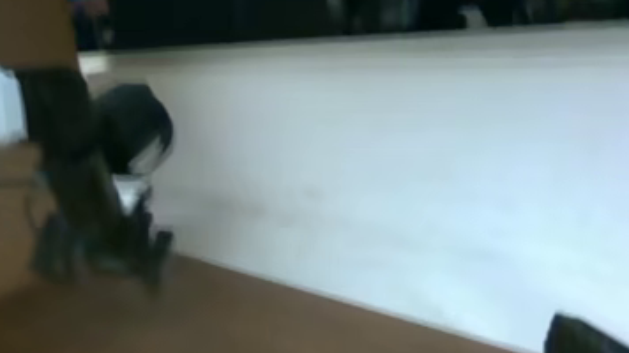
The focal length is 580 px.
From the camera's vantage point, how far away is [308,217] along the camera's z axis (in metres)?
0.896

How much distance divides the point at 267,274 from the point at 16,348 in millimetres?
416

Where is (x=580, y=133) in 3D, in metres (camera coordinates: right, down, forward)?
(0.274, -0.047, 0.646)

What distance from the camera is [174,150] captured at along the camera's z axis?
102.5 centimetres

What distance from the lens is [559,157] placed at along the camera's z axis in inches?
26.19

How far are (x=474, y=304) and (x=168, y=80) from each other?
596mm

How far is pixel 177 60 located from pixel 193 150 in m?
0.160

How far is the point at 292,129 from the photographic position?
85.6cm

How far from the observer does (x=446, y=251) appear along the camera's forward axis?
30.80 inches

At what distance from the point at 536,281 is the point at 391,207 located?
0.193 m

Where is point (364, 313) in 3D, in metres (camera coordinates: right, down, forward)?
(0.070, 0.200, 0.876)

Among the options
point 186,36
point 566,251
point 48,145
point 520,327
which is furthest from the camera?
point 186,36

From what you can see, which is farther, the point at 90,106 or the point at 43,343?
the point at 43,343

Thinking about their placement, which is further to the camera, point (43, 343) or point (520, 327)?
point (43, 343)

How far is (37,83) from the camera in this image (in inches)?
16.52

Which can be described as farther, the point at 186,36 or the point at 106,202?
the point at 186,36

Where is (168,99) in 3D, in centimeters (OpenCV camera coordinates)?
(-25.9, -13.7, 99.0)

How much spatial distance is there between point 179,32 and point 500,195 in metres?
0.592

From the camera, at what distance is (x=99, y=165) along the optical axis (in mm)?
484

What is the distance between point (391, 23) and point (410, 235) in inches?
11.19

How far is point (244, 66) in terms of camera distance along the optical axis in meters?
0.870

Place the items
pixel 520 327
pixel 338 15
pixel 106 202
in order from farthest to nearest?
pixel 338 15
pixel 520 327
pixel 106 202

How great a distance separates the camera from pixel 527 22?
0.684 m
